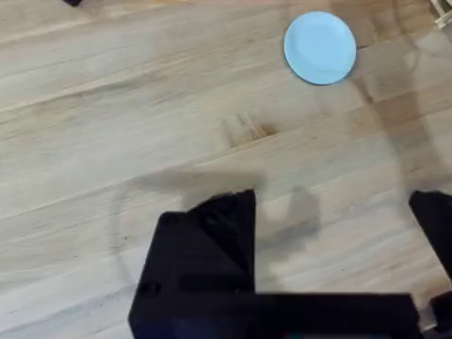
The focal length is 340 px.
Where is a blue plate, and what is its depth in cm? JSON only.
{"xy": [320, 47], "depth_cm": 53.0}
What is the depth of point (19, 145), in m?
0.459
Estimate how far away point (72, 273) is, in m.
0.458
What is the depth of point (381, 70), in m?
0.548
